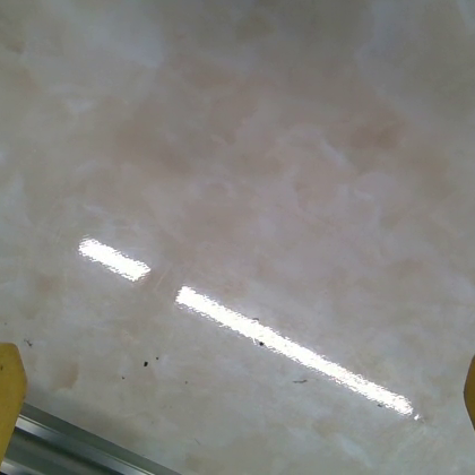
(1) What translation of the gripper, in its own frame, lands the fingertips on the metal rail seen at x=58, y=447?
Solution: left 9.5 cm; down 13.5 cm; forward 7.7 cm
